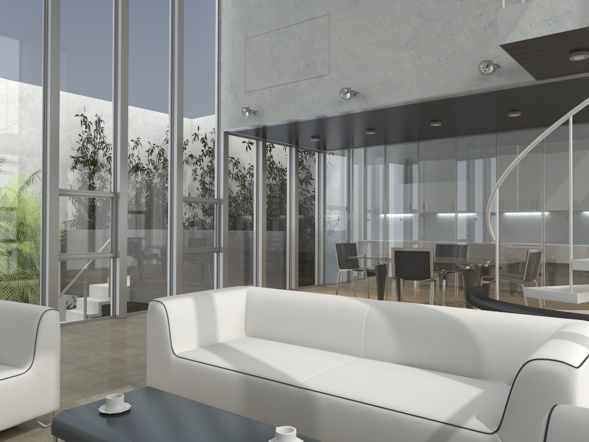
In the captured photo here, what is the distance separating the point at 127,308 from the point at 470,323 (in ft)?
16.8

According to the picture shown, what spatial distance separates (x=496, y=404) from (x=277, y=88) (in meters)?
5.83

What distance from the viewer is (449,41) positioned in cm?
577

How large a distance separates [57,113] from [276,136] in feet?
11.8

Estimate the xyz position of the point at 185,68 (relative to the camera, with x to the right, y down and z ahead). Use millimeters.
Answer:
(-1615, -2263, 7560)

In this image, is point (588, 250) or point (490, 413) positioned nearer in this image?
point (490, 413)

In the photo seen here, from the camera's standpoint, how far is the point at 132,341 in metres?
5.26

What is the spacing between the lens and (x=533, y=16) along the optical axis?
4060 millimetres

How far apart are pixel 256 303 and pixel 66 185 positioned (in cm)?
354

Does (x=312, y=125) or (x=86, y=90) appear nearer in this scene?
(x=86, y=90)

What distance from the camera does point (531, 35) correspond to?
13.4 ft

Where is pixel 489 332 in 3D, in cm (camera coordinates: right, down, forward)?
(105, 60, 275)

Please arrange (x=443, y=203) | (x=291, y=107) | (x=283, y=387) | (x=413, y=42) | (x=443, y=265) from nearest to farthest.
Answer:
(x=283, y=387)
(x=413, y=42)
(x=291, y=107)
(x=443, y=265)
(x=443, y=203)

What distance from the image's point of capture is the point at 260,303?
3.77 m

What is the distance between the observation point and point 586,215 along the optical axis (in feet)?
24.0

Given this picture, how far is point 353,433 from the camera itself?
7.96ft

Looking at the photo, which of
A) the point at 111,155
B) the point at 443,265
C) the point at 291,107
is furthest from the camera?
the point at 443,265

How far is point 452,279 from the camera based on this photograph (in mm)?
8561

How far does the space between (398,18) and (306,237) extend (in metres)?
4.76

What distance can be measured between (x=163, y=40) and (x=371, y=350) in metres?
5.79

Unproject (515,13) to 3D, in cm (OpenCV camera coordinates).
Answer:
(179, -169, 415)

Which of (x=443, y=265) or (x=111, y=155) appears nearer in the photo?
(x=111, y=155)

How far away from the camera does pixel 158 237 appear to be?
7168 millimetres
